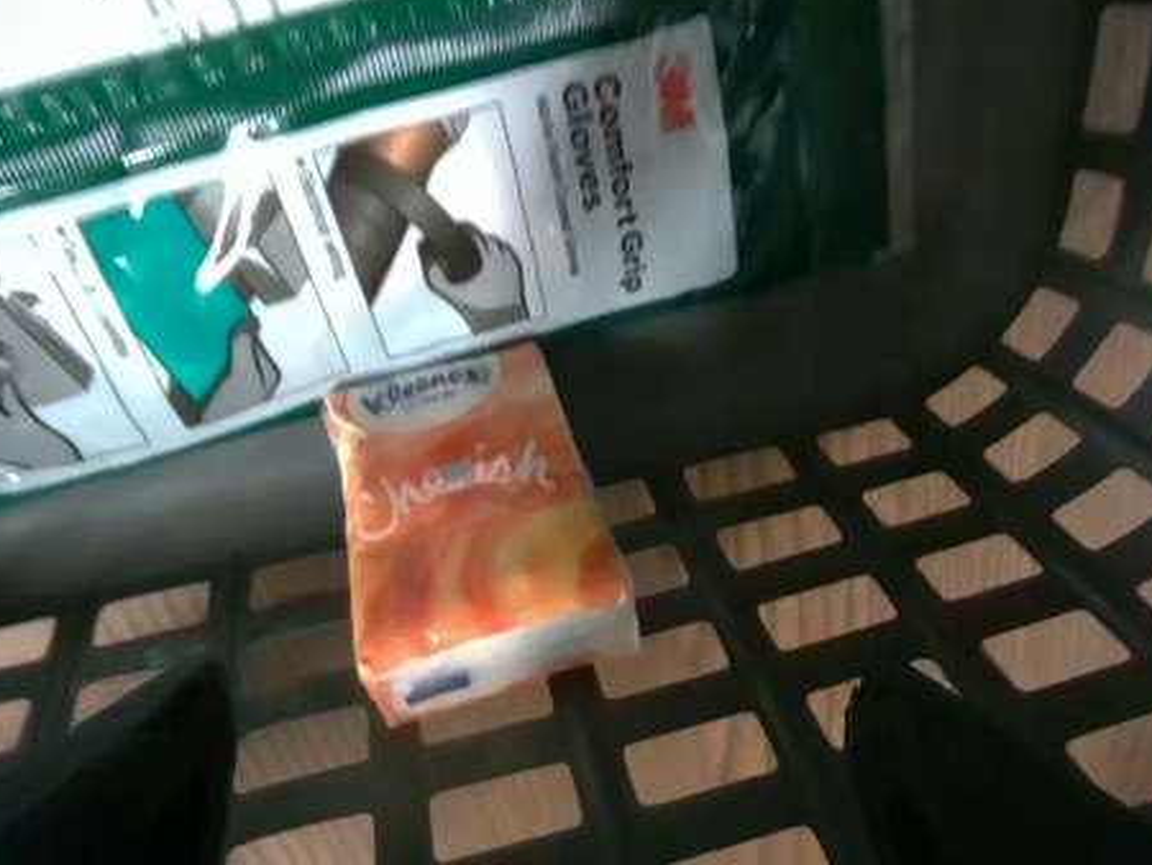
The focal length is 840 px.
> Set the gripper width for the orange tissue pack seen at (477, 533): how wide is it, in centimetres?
~4.8 centimetres
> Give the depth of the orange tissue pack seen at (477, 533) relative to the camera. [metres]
~0.156 metres
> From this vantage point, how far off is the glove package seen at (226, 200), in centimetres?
~16.5 centimetres
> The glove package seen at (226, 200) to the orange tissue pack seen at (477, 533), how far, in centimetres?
~8.2 centimetres
